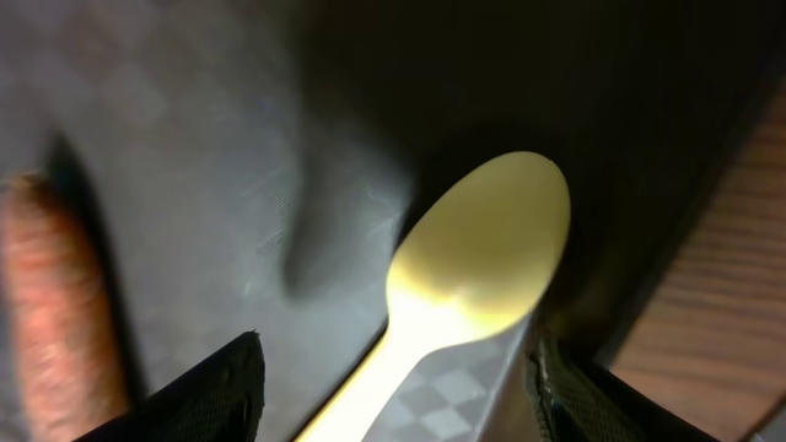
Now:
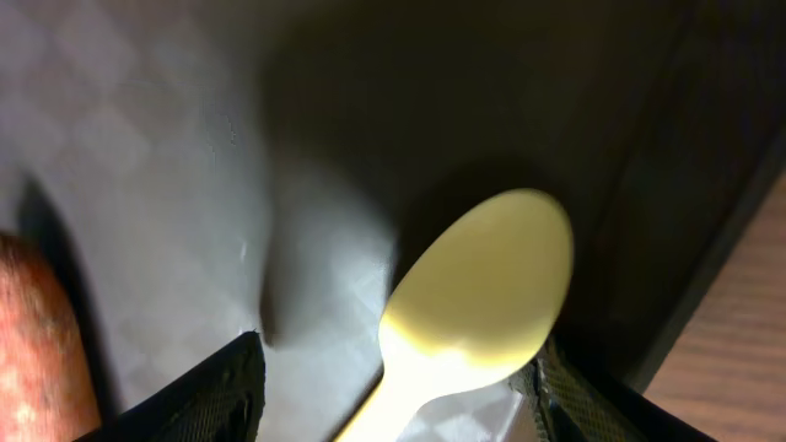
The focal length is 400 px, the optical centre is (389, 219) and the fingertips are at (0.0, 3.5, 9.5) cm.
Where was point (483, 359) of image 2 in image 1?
[481, 312]
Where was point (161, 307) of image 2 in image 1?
[180, 258]
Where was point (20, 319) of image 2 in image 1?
[50, 263]
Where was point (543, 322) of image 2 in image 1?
[539, 278]
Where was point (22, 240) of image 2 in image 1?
[53, 188]
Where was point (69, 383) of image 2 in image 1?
[92, 327]
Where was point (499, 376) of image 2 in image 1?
[495, 329]
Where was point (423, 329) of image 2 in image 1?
[427, 280]
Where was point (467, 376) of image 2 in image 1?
[465, 329]
